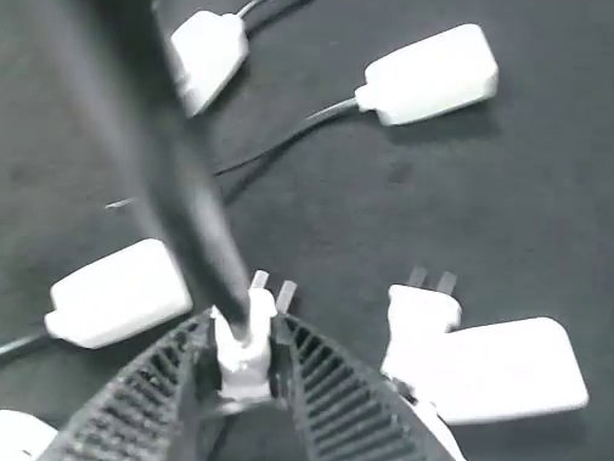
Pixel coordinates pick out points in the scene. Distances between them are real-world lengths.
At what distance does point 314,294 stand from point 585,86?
161 millimetres

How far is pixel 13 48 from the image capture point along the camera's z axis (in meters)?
0.29

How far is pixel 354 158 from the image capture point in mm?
258

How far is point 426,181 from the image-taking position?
25.1 centimetres

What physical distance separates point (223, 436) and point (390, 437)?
0.451ft

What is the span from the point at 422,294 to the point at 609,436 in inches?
3.25

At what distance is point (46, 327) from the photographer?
9.02 inches

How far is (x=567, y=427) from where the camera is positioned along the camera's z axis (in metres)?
0.21

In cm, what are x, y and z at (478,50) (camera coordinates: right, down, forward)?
(7.3, -7.7, 24.6)

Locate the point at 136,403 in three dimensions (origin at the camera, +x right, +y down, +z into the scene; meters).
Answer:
(-0.030, 0.030, 0.094)

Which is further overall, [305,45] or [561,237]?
[305,45]

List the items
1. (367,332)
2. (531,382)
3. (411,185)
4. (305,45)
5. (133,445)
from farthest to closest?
(305,45)
(411,185)
(367,332)
(531,382)
(133,445)

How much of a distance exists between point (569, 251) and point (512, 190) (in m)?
0.03

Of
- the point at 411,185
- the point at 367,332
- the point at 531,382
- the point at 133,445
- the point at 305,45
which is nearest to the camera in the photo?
the point at 133,445

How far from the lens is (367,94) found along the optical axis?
0.829ft

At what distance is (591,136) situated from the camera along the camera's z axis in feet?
0.84

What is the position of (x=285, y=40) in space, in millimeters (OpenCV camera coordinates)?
(-11, -98, 288)

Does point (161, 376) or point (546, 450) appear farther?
point (546, 450)

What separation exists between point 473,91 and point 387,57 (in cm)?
4.1

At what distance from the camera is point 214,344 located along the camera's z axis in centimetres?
11.8

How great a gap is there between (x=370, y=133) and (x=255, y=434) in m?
0.14

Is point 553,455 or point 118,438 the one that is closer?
point 118,438

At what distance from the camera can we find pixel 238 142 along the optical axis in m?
0.26
